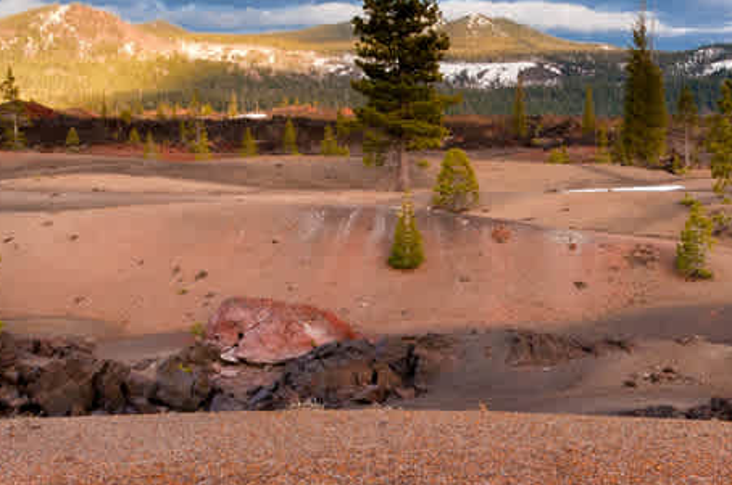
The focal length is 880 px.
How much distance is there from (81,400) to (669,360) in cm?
1357

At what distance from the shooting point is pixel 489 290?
3255 cm

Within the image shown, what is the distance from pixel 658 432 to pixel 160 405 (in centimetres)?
1133

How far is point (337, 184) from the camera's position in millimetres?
64986

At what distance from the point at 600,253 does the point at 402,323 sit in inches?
367

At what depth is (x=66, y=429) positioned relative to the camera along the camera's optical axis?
1346 centimetres

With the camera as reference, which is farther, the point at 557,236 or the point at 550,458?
the point at 557,236

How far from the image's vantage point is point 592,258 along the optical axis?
3421cm

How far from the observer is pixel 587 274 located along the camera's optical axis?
3320 cm

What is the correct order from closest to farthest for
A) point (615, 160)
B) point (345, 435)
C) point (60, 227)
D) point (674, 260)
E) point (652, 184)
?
point (345, 435) → point (674, 260) → point (60, 227) → point (652, 184) → point (615, 160)

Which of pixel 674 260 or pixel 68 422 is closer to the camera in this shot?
pixel 68 422

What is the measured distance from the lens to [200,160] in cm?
7641

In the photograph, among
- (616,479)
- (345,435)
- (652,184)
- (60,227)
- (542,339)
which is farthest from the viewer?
(652,184)

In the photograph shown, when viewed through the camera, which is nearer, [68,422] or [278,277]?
[68,422]

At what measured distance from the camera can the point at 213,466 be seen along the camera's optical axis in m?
10.0

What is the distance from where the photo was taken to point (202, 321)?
31380 mm

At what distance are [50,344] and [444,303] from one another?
13.1m

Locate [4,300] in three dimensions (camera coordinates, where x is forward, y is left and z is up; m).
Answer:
(34.61, 13.18, -2.28)

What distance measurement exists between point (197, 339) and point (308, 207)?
1316cm

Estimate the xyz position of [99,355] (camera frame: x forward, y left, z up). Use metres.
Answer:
(27.50, 7.87, -3.47)

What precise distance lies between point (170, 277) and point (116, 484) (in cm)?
2622

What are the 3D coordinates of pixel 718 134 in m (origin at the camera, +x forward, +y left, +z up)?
(38.18, -15.83, 4.89)

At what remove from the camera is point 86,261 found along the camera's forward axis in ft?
121
